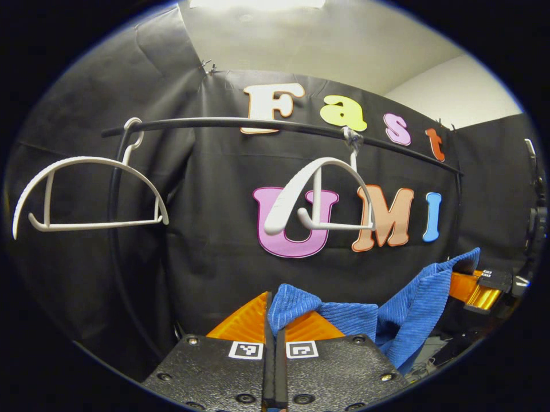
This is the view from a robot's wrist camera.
depth reading for the rail at 230,122 (centimeters)	23.3
lens-to-point at 342,209 distance (centimeters)	65.4
the point at 348,264 depth from viewpoint (centimeters)	65.7
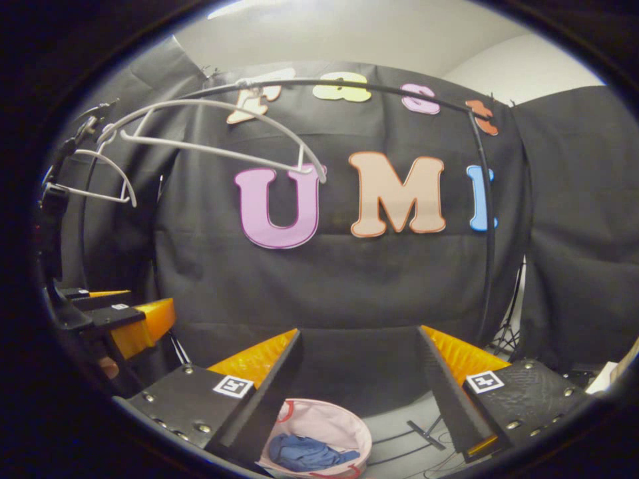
depth reading for the point at 473,115 (centimeters)	31.3
lens-to-point at 359,313 distance (centimeters)	65.6
the point at 387,134 depth from viewpoint (centimeters)	66.8
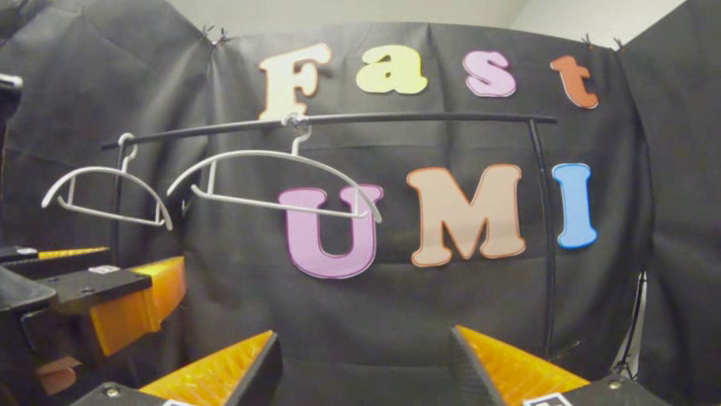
depth reading for the point at 540,85 (centimeters)	97.1
lens-to-point at 449,34 distance (centimeters)	106.9
the point at 190,110 depth from viewpoint (centimeters)	91.9
